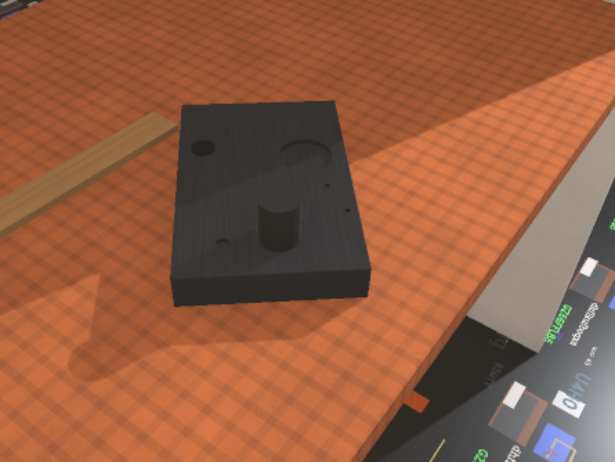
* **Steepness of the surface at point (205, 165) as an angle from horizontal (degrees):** 0
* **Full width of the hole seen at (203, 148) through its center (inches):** 1
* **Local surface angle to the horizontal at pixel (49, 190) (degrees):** 0
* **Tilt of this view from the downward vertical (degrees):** 46
